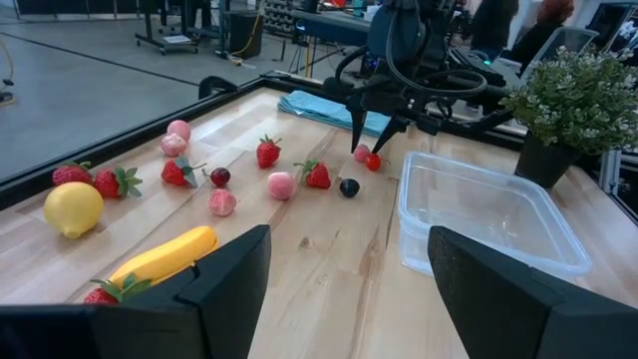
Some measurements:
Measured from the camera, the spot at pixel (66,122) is 2.040 m away.
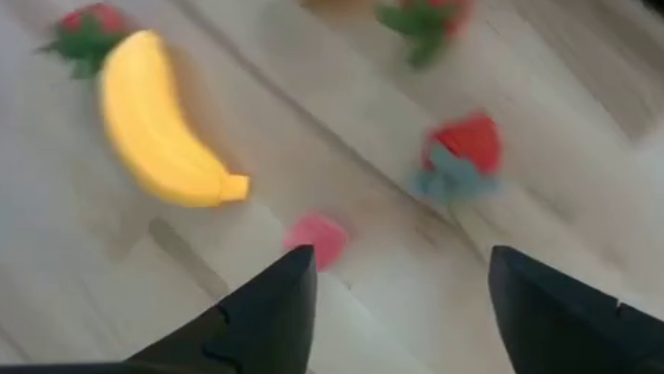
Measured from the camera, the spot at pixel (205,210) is 0.250 m away.
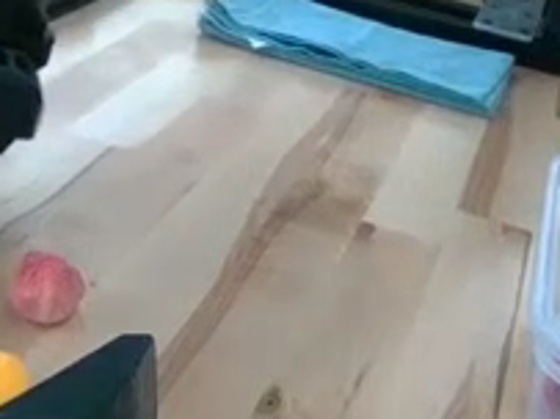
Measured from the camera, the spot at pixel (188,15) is 0.706 m away.
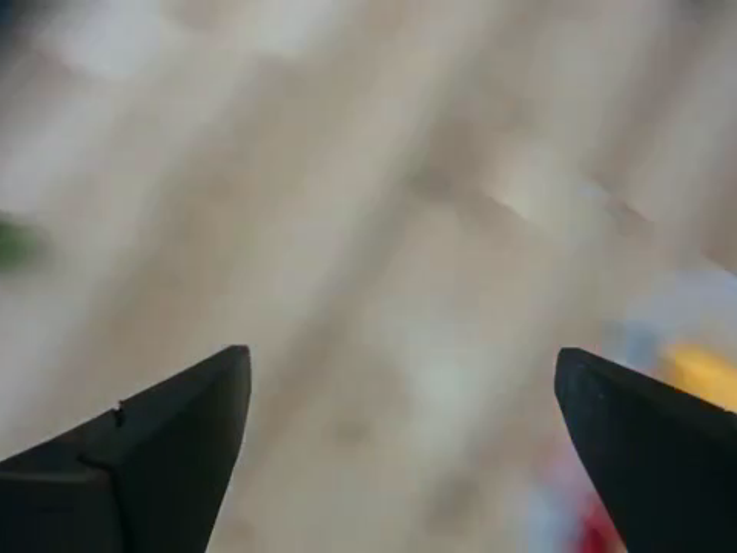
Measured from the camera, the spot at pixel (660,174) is 0.298 m away.
